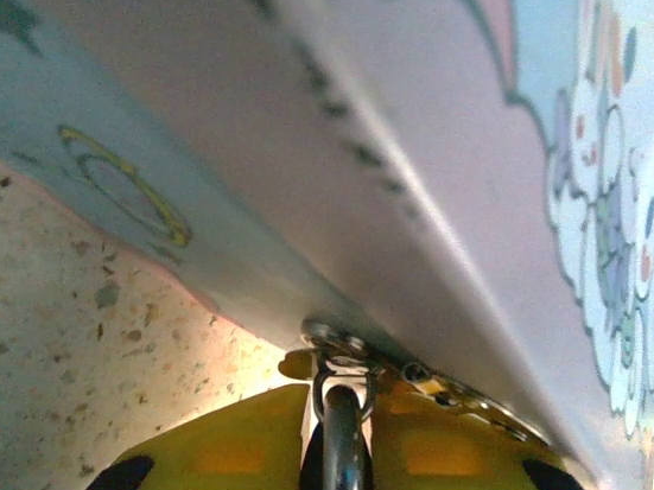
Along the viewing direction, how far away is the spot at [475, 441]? I'd say 6.9 centimetres.
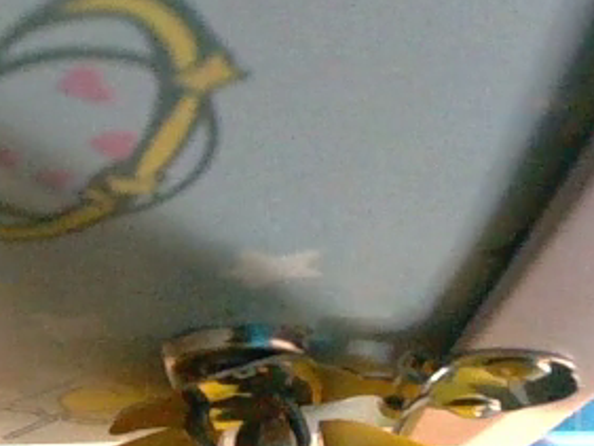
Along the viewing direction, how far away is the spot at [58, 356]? I'd say 7.2 centimetres.
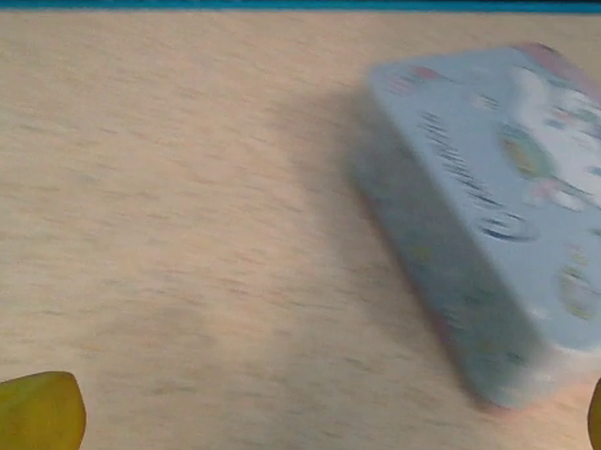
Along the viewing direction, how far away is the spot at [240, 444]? I'd say 22.0 centimetres.
